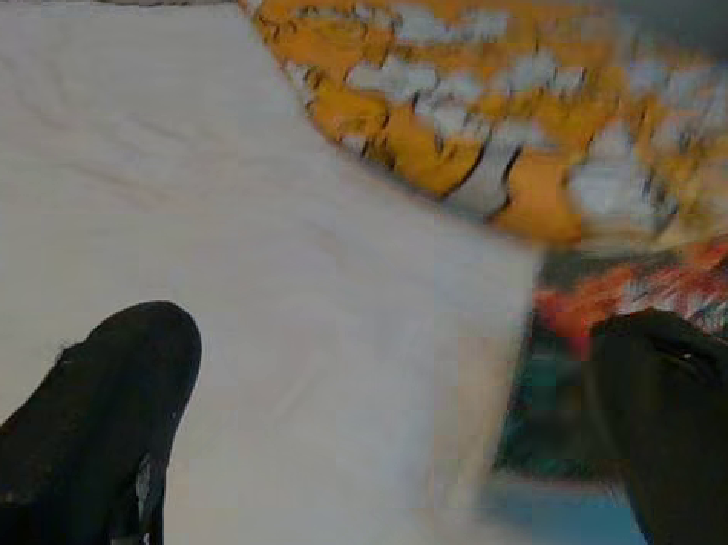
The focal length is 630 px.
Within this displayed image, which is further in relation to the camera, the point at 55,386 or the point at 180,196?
the point at 180,196

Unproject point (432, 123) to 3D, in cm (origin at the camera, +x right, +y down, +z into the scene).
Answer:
(8.5, -18.4, 78.2)

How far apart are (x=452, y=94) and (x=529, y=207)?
1.067 feet

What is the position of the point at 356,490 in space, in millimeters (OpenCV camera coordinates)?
(-5, 129, 366)

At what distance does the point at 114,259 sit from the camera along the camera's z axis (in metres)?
0.503

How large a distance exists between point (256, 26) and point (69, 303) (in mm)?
699

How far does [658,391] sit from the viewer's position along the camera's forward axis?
0.083m

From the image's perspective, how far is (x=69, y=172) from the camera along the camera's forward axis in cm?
59.7

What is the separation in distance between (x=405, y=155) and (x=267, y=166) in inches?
5.74

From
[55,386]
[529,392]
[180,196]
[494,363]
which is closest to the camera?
[55,386]

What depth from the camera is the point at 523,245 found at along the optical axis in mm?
607

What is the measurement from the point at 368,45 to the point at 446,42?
0.154m

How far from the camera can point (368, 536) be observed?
344 millimetres

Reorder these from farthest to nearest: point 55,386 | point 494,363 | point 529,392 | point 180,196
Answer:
1. point 180,196
2. point 494,363
3. point 529,392
4. point 55,386

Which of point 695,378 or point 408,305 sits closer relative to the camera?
point 695,378

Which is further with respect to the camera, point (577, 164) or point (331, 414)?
point (577, 164)

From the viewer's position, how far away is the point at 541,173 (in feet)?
2.019

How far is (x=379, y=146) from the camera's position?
667mm

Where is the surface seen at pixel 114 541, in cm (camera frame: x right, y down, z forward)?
(-2.8, 3.0, 6.8)

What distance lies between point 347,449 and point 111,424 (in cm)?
33.4

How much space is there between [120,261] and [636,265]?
1.292 ft

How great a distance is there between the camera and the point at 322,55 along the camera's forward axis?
0.924 metres

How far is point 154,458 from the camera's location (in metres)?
0.080
